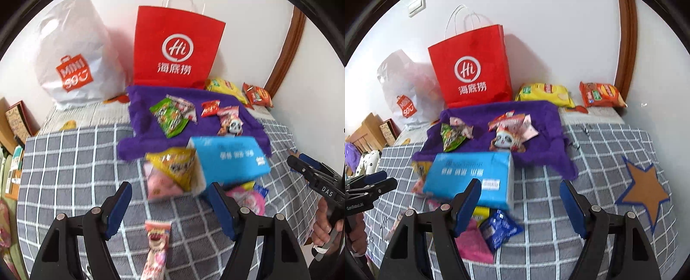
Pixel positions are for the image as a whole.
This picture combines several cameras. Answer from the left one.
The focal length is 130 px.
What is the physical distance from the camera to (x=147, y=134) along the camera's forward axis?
0.789 ft

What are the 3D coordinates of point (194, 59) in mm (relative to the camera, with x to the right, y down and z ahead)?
(68, -253, 305)

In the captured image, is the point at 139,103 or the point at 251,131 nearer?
the point at 139,103

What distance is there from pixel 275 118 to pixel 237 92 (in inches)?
13.74

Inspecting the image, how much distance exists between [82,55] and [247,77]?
0.658 m

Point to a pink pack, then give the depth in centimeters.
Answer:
(159,185), 19.3 centimeters

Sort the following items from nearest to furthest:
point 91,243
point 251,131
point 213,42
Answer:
point 91,243
point 213,42
point 251,131

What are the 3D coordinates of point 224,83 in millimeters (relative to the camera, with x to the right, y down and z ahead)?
(209, -254, 433)

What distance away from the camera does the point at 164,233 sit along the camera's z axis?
15.6 cm

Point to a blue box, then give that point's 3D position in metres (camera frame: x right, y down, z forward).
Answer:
(229, 158), at (0.093, 0.015, 0.195)

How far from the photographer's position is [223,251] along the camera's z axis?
0.488 feet

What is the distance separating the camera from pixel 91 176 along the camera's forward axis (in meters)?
0.196

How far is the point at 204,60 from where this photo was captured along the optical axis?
30.8 cm

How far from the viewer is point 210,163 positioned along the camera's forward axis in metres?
0.186

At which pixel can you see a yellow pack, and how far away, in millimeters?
(174,165), 180 millimeters

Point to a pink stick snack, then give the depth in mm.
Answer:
(156,248), 133 mm

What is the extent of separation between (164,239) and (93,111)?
328 mm

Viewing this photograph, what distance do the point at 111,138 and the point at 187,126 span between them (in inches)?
6.73

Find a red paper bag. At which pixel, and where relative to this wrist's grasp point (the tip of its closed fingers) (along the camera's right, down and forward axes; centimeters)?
(177, 45), offset (1.8, -30.6, 13.5)

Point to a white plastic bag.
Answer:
(71, 57)

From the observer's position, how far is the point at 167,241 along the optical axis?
0.478ft

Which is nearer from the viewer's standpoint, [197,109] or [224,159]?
[224,159]

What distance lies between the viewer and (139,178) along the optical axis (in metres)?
0.214
